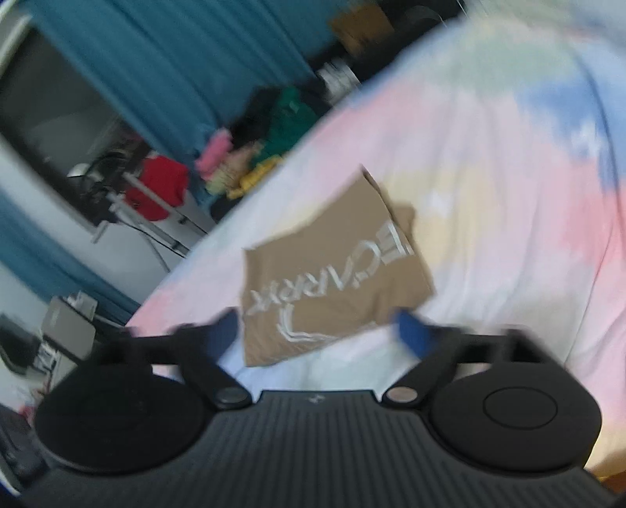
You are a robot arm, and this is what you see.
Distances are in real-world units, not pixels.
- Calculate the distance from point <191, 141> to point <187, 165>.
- 0.6 feet
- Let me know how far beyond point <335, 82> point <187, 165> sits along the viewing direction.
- 0.6 feet
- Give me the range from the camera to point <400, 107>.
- 1.6 feet
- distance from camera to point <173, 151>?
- 4.6 feet
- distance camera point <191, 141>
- 4.7 feet
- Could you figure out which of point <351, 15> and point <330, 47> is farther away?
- point <330, 47>
